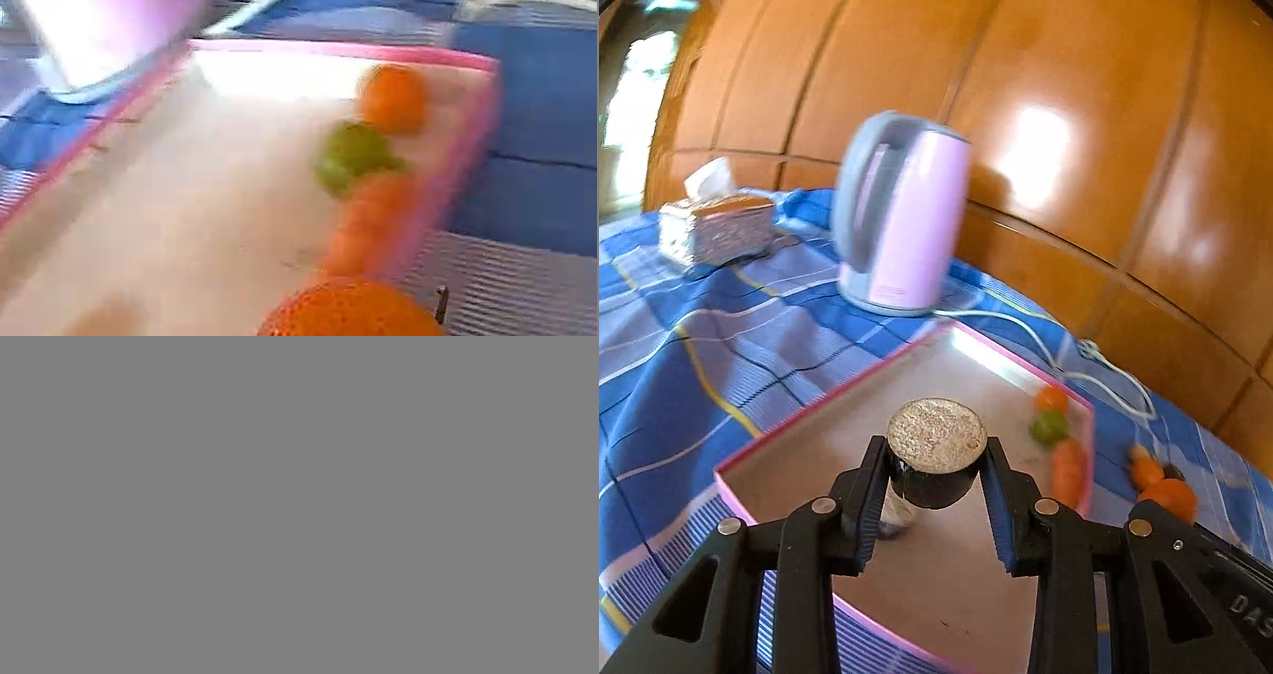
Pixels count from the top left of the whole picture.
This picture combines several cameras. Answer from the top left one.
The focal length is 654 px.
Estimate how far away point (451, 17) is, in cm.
36.1
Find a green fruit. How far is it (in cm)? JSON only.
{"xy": [355, 155], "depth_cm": 26.0}
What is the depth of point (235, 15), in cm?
45.1
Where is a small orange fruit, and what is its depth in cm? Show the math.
Position in the image: (394, 100)
Edges: (360, 88), (429, 111)
Span in pixels = sqrt((429 - 360)**2 + (111 - 88)**2) = 73 px
True span ~ 3.2 cm
Distance from the camera = focal length * true span / span in pixels = 654 * 3.2 / 73 = 28.7 cm
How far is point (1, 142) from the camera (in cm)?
42.9
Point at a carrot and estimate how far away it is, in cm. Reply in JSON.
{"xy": [365, 229], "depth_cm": 22.2}
